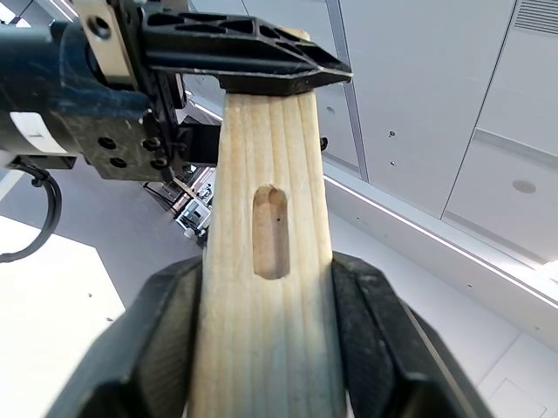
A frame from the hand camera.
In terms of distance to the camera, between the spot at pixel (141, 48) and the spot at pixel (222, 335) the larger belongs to the spot at pixel (141, 48).
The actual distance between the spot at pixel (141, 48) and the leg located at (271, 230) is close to 8 cm.
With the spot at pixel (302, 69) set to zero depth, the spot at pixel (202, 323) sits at -4 cm.
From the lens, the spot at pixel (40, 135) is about 12 cm away.
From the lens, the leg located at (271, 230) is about 9 cm away.
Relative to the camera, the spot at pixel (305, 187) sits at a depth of 10 cm.
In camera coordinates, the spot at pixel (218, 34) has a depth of 10 cm.
